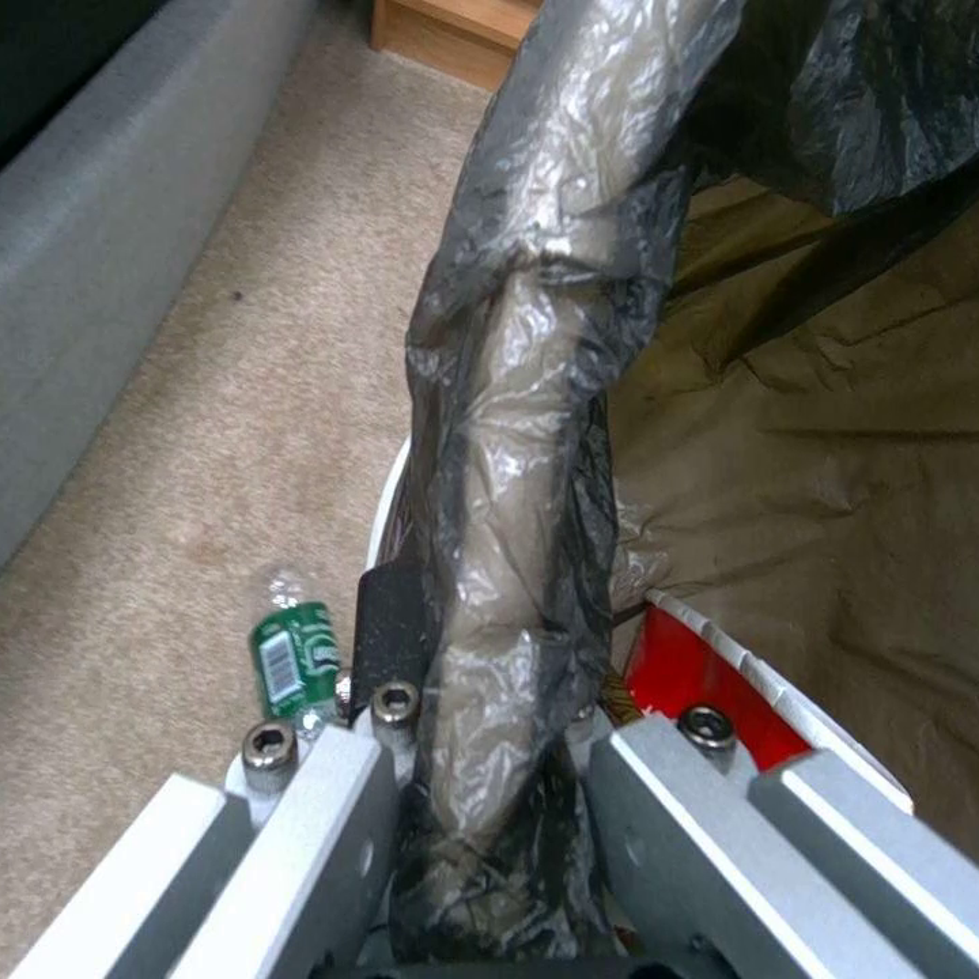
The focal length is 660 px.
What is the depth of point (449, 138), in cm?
82.4
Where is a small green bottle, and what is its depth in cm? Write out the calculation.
Pixel: (295, 661)
Endpoints: (253, 661), (336, 644)
Apparent size = sqrt((336 - 253)^2 + (661 - 644)^2) = 85 px
Physical size: about 5.4 cm
Distance from the camera = focal length * physical size / apparent size = 660 * 5.4 / 85 = 41.9 cm
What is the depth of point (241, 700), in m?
0.465
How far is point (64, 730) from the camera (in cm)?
43.3
